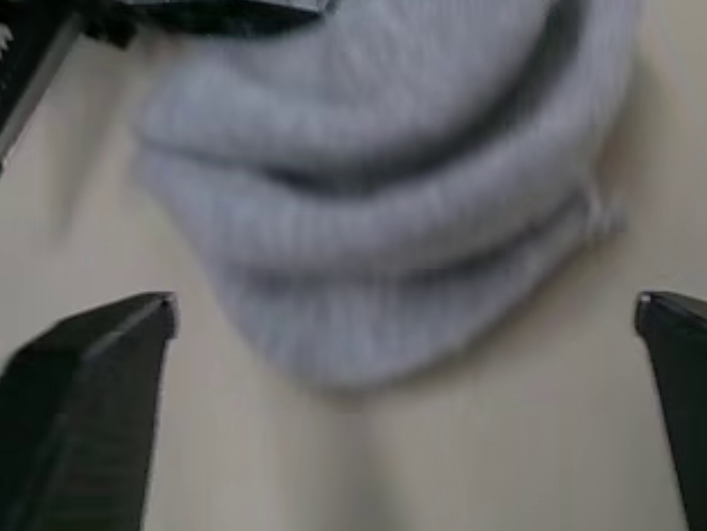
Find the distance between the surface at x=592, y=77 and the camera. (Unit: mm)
123mm
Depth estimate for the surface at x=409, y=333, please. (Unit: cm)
14.6cm
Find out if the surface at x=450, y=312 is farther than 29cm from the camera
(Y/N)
N
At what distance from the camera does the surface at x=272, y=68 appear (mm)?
159mm
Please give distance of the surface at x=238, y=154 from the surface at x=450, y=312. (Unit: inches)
1.8in
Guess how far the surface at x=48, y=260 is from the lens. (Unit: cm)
24.7cm
